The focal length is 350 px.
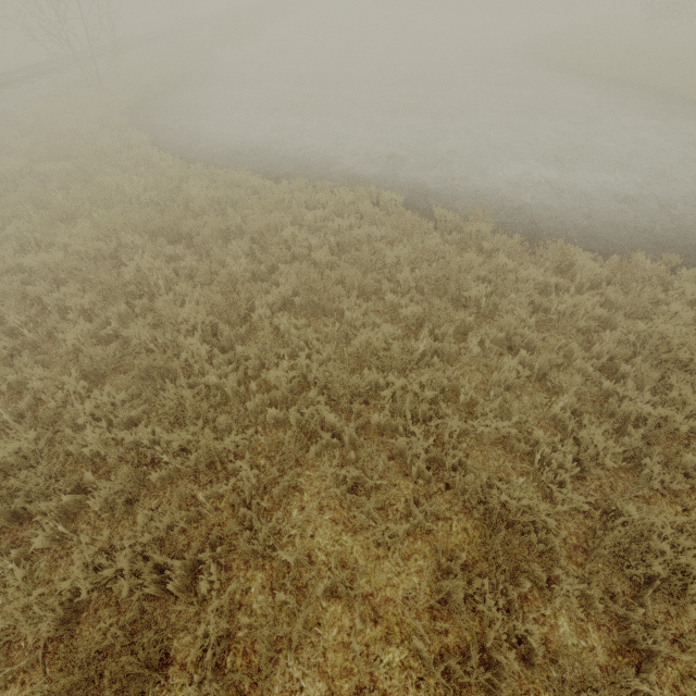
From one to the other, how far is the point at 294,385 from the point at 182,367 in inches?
72.1

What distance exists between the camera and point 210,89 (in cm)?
1733

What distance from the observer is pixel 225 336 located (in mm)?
5215

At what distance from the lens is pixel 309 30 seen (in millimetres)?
34281

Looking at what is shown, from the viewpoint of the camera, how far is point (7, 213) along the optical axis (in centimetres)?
782

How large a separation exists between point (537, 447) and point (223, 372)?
13.4ft

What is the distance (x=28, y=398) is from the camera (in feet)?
15.1

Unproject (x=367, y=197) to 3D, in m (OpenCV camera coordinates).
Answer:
(0.46, -3.63, 8.40)

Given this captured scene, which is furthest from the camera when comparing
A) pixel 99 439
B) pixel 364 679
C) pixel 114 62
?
pixel 114 62

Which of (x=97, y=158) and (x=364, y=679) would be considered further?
(x=97, y=158)

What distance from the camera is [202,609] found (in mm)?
3209

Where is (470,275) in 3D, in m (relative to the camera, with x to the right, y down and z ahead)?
(2.06, -1.22, 5.85)

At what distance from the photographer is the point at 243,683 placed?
2873mm

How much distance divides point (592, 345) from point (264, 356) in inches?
193

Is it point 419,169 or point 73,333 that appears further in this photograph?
point 419,169

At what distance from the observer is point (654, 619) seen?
311 centimetres

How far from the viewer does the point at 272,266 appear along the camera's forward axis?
668cm

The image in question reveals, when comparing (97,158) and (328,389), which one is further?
(97,158)

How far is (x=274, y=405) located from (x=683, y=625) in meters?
4.59

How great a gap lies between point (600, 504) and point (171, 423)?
506 centimetres

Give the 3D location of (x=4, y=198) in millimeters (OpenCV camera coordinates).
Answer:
(-8434, -3676, 8555)

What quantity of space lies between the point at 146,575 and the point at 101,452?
145 cm

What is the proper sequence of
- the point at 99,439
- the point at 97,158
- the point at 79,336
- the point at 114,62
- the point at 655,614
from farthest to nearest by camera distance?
1. the point at 114,62
2. the point at 97,158
3. the point at 79,336
4. the point at 99,439
5. the point at 655,614
